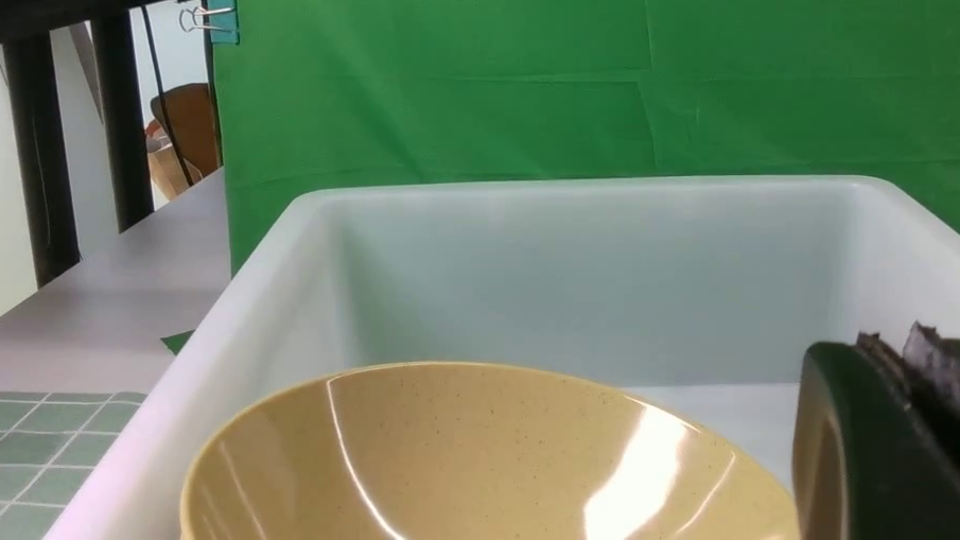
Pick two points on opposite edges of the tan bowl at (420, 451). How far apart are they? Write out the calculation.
Real span ≈ 21.3 cm
Opposite edges: (202, 451), (742, 451)
Span in pixels = 742 - 202 = 540 px
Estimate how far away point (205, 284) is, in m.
0.938
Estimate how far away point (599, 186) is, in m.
0.666
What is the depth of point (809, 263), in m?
0.657
